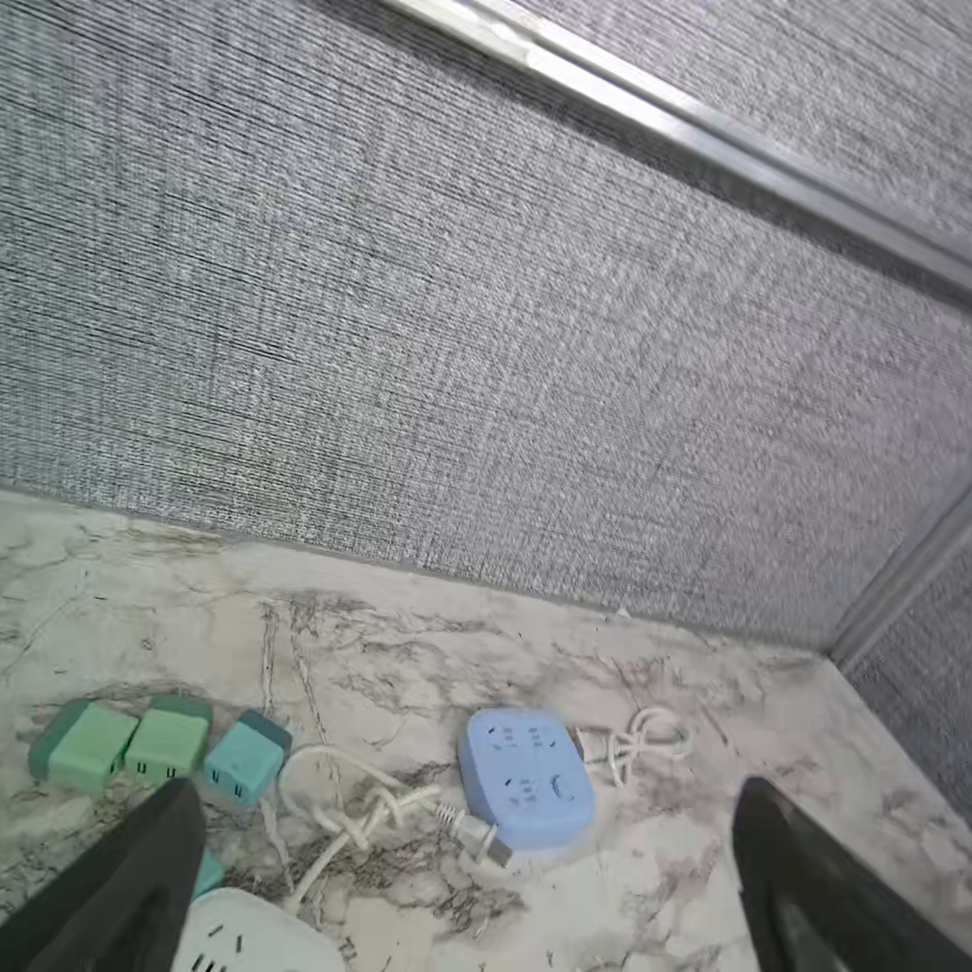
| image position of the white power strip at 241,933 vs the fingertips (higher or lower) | lower |
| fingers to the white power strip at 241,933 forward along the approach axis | 9 cm |
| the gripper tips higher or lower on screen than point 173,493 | lower |
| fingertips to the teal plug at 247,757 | 32 cm |
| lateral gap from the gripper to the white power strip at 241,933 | 11 cm left |
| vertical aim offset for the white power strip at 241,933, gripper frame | 23 cm down |
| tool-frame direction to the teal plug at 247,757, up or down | down |
